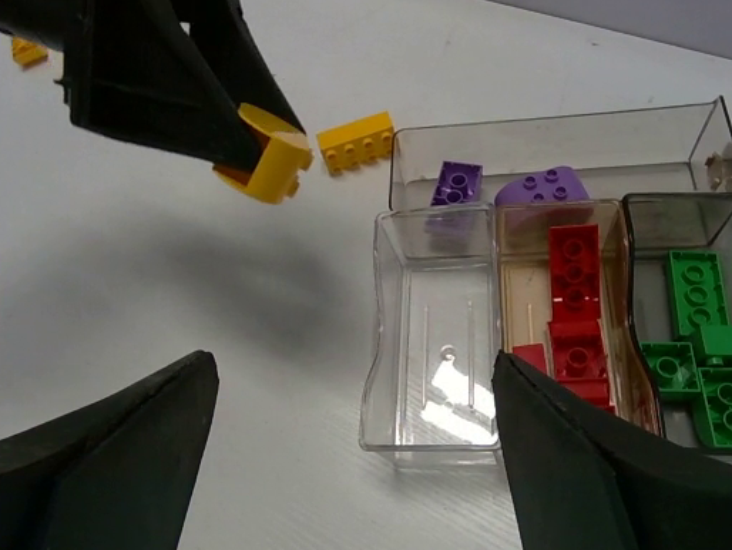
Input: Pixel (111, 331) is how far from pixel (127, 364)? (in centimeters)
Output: 3.6 cm
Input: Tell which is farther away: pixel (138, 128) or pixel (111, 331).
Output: pixel (111, 331)
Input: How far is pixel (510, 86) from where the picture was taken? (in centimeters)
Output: 50.1 cm
